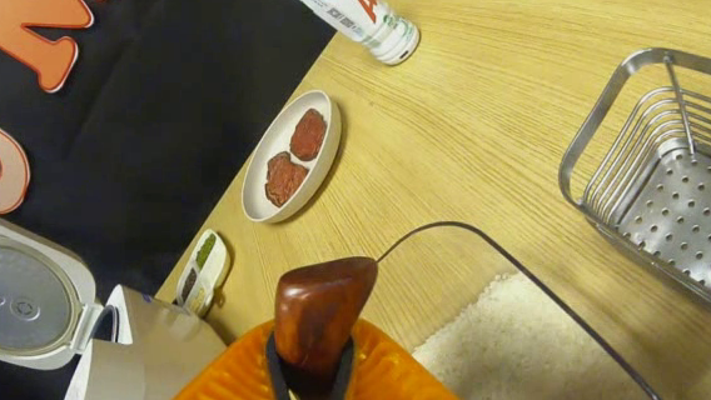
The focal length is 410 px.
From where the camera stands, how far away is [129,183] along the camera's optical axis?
0.76m

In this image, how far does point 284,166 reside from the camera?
1.792ft

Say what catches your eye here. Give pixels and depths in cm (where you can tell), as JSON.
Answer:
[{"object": "bench", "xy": [565, 8], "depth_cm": 27.1}, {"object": "wooden spoon", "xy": [321, 313], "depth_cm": 10.5}, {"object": "chopstick holder", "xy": [702, 176]}]

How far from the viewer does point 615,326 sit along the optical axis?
0.567 ft

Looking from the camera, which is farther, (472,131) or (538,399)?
(472,131)

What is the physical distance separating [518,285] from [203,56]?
2.221 feet

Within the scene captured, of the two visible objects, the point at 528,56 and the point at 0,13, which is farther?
the point at 0,13

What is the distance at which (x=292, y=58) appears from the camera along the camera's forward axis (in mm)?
726

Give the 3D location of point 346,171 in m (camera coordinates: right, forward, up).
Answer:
(-0.010, 0.453, 0.036)

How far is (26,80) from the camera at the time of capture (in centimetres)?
54.3

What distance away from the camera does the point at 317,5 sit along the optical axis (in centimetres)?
37.9

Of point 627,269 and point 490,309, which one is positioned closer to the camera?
point 627,269

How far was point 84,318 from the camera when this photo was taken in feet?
1.45

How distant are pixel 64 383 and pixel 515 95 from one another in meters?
1.13

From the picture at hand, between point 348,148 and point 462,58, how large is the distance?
7.03 inches

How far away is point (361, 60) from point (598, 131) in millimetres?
386

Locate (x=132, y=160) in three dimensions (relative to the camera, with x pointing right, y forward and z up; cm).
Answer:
(-45.9, 73.4, 8.0)

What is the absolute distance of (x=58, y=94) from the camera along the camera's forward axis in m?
0.59
